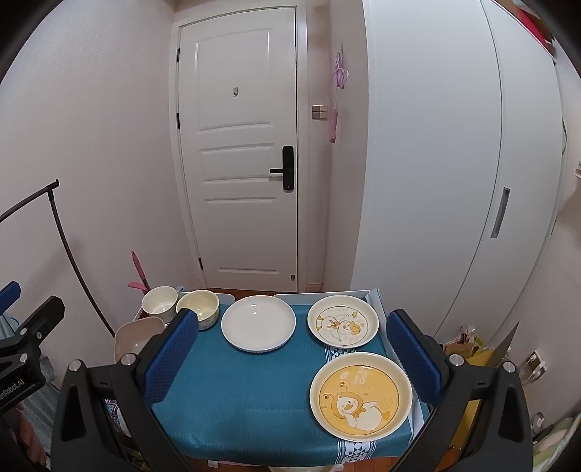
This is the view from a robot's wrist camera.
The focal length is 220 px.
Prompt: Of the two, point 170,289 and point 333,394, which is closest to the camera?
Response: point 333,394

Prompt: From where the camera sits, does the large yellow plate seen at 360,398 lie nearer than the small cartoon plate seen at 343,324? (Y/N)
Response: Y

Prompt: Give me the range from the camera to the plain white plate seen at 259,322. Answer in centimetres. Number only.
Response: 53.8

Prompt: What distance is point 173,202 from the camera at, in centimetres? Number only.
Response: 129.0

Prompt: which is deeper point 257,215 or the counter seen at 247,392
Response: point 257,215

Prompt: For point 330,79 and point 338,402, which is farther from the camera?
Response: point 330,79

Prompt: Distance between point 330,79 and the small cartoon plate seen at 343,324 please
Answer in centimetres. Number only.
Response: 129.2

